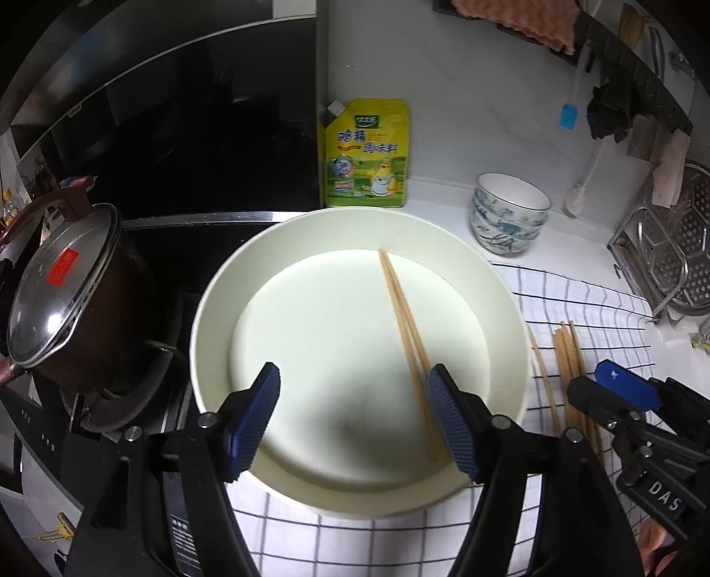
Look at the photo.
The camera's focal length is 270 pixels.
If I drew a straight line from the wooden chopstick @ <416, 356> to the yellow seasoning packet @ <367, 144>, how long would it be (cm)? 30.4
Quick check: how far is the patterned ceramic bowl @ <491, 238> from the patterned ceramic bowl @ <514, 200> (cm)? 9.1
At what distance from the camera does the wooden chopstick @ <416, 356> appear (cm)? 25.0
